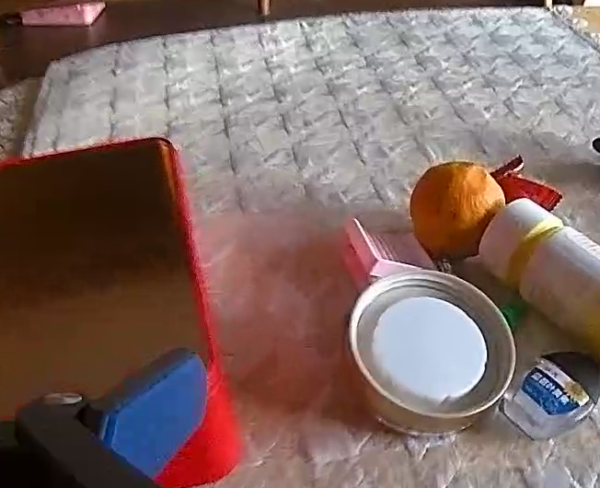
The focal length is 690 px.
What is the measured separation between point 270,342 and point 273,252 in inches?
2.70

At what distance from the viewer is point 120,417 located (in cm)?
11.3

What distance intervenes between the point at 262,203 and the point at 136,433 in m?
0.324

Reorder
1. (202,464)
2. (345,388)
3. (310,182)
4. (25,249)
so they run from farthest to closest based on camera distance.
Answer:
(310,182) > (25,249) > (345,388) > (202,464)

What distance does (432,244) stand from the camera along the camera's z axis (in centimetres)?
37.2

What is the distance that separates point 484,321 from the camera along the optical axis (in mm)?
317

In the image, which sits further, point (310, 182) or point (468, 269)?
point (310, 182)

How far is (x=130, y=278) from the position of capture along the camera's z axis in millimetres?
390

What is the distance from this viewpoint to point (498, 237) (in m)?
0.347

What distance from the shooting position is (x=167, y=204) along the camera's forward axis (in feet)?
1.305

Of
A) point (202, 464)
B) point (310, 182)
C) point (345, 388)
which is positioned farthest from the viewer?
point (310, 182)

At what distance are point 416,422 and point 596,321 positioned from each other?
0.100 meters

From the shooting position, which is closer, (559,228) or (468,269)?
(559,228)

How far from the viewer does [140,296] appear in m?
0.379

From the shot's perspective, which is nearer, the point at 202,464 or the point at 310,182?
the point at 202,464

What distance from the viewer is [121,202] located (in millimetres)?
396

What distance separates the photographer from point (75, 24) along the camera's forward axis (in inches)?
74.83

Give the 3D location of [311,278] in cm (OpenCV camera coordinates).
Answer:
(0.6, 1.9, 38.2)

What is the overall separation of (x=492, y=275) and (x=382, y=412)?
119mm

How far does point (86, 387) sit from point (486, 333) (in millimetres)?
199

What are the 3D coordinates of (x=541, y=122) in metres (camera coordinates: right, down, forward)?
(0.184, -0.093, 0.500)

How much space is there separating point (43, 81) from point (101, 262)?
25.3 centimetres

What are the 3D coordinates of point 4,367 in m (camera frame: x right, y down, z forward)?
(-0.160, 0.067, 0.343)
